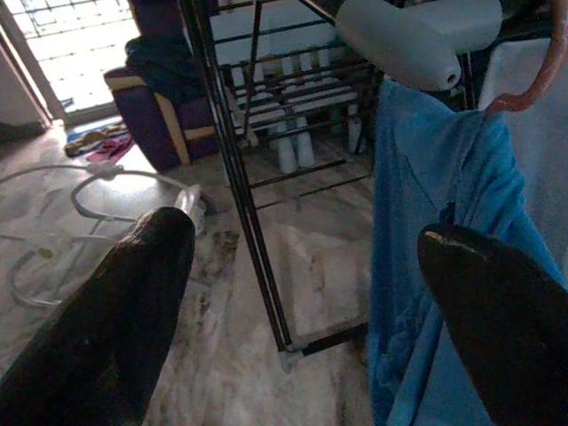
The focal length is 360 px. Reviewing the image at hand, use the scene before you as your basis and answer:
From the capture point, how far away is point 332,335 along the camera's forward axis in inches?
35.19

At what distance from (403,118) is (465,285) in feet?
0.855

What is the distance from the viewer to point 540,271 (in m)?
0.069

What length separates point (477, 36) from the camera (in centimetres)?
15.3

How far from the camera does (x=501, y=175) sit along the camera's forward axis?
0.688ft

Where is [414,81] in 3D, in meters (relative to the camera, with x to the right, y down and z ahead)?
(0.047, -0.049, 0.135)

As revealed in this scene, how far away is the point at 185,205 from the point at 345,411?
731 millimetres

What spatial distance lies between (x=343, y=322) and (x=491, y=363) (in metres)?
0.927

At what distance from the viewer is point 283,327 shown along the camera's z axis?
832mm

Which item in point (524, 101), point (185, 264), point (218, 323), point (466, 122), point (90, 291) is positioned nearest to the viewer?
point (90, 291)

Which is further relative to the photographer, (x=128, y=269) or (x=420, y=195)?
(x=420, y=195)

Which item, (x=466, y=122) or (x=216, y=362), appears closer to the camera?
(x=466, y=122)

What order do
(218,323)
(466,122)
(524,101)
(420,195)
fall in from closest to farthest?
(524,101) < (466,122) < (420,195) < (218,323)

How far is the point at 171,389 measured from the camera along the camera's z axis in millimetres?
871

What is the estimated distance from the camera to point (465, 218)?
237 millimetres

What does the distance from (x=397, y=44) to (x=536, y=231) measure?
14.0 cm

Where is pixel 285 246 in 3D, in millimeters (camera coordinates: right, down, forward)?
(-7, 113, 1197)

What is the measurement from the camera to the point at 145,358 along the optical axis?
70 millimetres

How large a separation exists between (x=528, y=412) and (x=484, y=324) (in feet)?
0.053

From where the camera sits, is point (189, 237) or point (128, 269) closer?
point (128, 269)

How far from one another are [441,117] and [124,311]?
26.9cm

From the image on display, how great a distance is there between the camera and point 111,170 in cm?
117.4

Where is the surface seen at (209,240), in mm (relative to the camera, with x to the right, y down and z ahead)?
(-268, 100, 1257)
